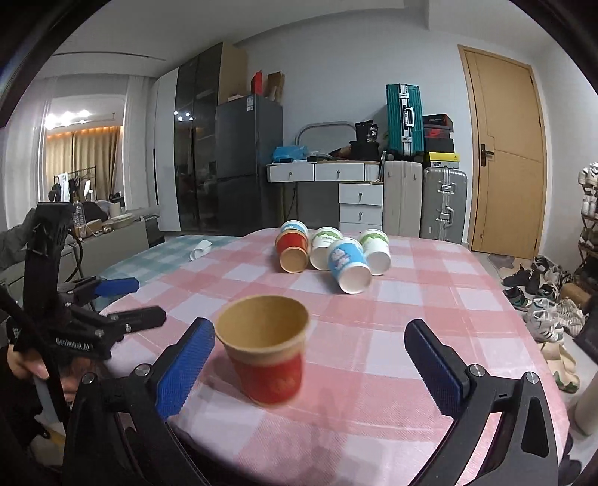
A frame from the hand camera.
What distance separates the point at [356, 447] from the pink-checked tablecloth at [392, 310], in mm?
221mm

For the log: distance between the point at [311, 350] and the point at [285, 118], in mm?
2850mm

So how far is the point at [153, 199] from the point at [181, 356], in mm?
4454mm

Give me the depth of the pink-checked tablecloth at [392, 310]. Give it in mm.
323mm

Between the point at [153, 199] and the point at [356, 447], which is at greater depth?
The point at [153, 199]

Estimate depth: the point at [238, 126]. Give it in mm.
2122mm

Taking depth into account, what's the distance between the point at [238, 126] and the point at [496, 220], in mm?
3103mm

